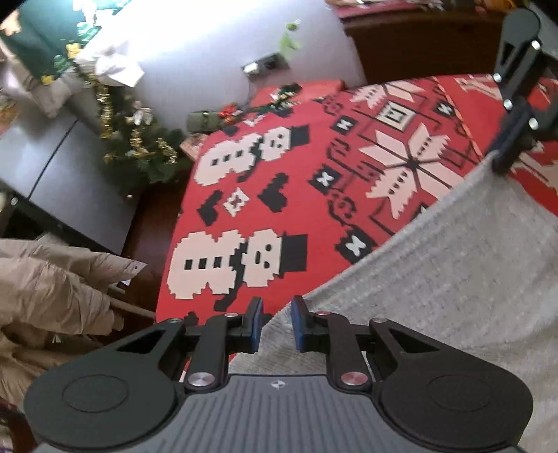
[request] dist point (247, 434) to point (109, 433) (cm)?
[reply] 3.0
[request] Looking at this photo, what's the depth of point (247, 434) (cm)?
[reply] 4.1
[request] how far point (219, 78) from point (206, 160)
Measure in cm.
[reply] 82.6
